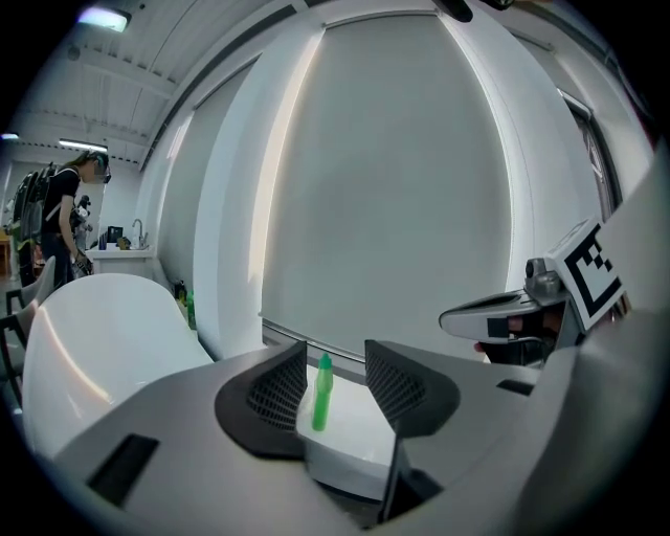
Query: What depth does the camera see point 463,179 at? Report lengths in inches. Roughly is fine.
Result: 12 in
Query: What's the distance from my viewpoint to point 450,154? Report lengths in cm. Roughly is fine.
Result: 32 cm
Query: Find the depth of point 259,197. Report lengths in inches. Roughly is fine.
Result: 20 in
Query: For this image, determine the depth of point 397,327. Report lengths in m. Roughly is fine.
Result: 0.39 m
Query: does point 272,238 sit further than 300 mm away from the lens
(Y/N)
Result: Y
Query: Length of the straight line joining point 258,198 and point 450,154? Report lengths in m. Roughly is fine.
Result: 0.62 m
